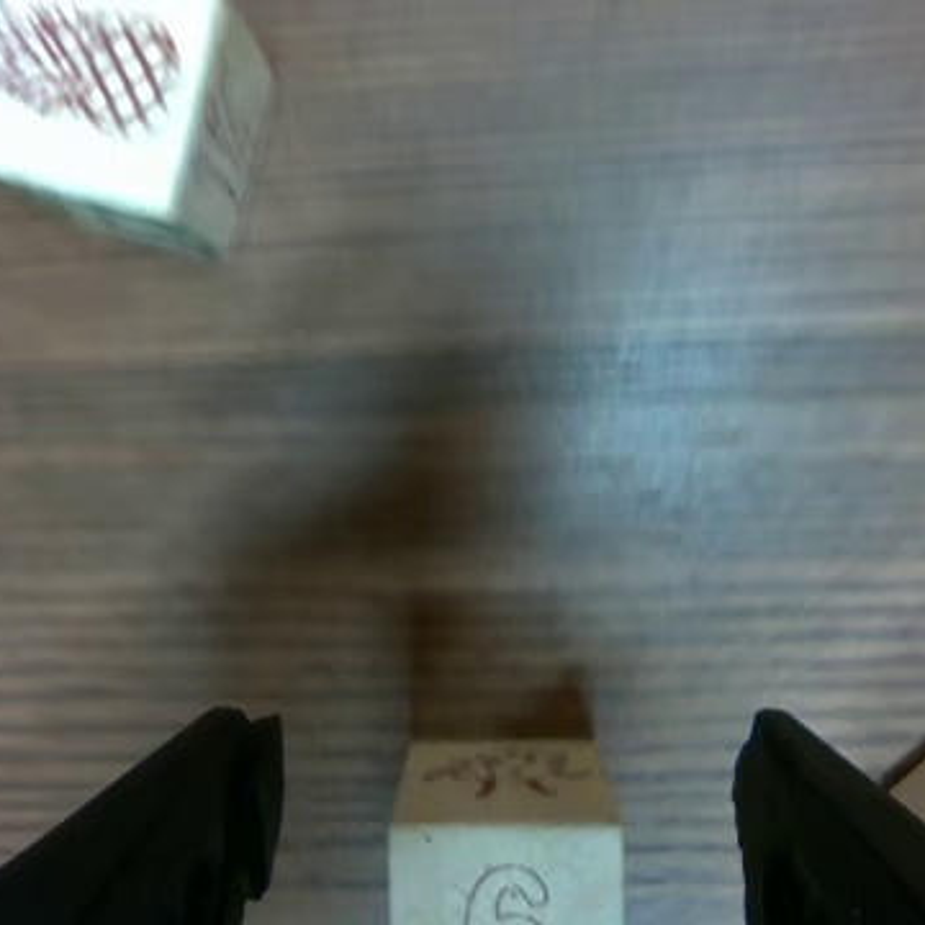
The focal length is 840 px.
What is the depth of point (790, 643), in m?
0.136
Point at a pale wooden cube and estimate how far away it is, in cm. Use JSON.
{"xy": [507, 831], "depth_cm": 10.6}
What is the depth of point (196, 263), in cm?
13.7
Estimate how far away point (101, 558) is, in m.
0.138
